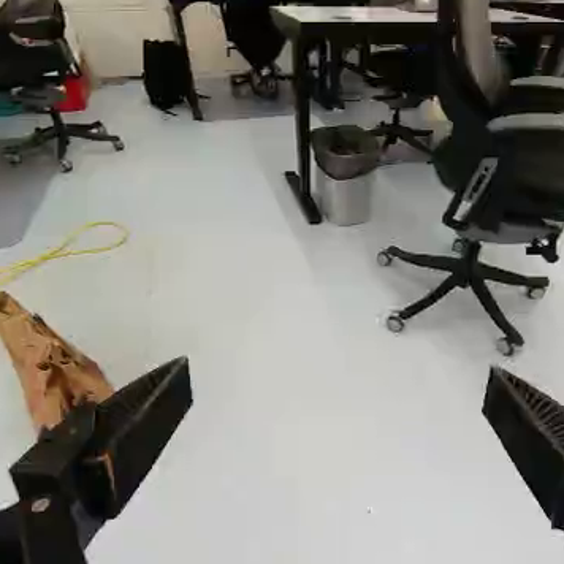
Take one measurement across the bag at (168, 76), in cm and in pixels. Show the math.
True span: about 34.9 cm
Endpoints: (144, 76), (189, 76)
Span in the image = 189 - 144 = 45 px
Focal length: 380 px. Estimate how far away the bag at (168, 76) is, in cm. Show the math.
Depth = focal length * true span / span in the image = 380 * 34.9 / 45 = 294.7 cm
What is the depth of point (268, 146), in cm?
261.9
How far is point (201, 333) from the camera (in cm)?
132.7
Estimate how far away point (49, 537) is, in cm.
9.4
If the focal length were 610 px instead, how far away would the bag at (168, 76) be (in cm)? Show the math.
Depth = focal length * true span / span in the image = 610 * 34.9 / 45 = 473.1 cm
